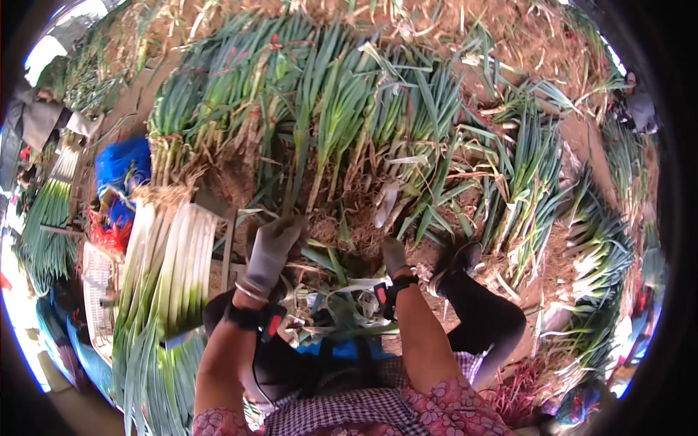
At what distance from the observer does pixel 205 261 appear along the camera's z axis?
1.714 ft

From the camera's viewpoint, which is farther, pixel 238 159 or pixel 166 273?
pixel 238 159

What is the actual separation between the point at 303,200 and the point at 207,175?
1.222 feet

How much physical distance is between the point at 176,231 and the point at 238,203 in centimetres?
32.8

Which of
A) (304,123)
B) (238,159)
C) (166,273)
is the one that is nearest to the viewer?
(166,273)

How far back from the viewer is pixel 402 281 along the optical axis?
43.6cm

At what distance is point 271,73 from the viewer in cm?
68.0

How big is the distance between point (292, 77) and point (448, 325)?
3.564ft

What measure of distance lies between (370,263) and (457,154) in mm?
539

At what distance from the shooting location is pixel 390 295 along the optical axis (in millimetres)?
436

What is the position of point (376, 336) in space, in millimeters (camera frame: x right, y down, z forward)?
(144, 435, 666)

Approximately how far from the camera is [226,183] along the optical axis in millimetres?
738

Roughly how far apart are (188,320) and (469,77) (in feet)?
4.84

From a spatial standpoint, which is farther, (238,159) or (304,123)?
(304,123)

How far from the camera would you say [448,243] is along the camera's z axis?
72.1 cm

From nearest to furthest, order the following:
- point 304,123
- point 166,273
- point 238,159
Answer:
point 166,273, point 238,159, point 304,123

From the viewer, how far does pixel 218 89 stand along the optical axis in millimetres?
719

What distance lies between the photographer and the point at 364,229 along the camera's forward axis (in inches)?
27.20

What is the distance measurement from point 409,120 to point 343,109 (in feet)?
0.83

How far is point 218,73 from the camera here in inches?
28.93

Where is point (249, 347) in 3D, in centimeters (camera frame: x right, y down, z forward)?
(-13.4, 21.9, 28.5)

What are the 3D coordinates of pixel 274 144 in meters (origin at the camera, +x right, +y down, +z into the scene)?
(-0.226, -0.244, 0.797)

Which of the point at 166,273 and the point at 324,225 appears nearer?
the point at 166,273
